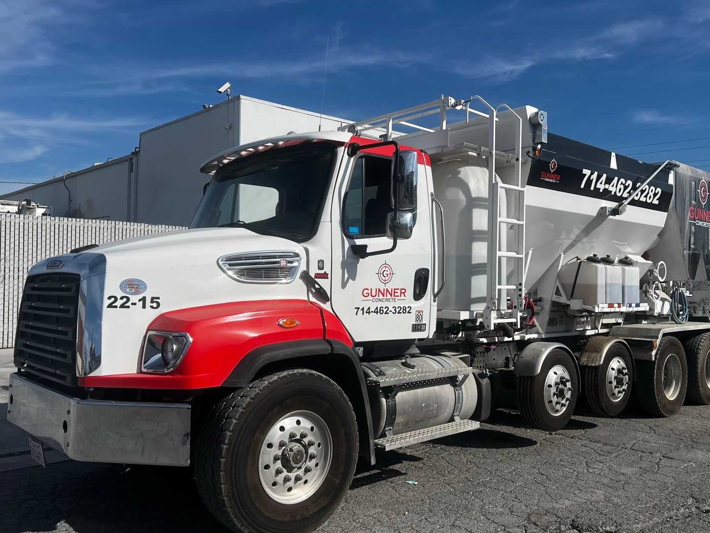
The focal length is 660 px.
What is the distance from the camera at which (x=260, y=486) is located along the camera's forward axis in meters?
4.15

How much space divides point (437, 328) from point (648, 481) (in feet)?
7.58

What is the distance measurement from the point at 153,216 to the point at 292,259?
59.3 ft

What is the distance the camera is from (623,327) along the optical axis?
841cm

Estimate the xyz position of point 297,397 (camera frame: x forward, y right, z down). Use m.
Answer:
(4.37, -0.38, 0.88)

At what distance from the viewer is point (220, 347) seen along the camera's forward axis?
13.3ft

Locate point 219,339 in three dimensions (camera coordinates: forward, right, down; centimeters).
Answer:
(406, -83, 45)

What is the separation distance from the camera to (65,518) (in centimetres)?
476

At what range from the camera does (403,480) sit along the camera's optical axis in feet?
18.5

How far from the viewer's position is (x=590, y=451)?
6.60m

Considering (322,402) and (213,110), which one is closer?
(322,402)

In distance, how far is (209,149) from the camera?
739 inches

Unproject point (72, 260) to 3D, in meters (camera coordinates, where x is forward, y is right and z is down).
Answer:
(4.51, -1.92, -0.04)

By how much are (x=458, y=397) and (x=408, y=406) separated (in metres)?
0.73

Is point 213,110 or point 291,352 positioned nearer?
point 291,352

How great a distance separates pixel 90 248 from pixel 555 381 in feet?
15.6

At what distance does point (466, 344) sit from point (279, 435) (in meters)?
3.03

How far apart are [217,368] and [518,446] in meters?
3.97

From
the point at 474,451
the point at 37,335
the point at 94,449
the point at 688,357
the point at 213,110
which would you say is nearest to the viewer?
the point at 94,449

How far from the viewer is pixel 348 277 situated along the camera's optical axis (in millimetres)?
5141

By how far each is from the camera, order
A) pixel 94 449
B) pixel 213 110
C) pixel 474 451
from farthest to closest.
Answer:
pixel 213 110 > pixel 474 451 > pixel 94 449

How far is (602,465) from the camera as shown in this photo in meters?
6.08

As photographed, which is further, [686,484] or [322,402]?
[686,484]
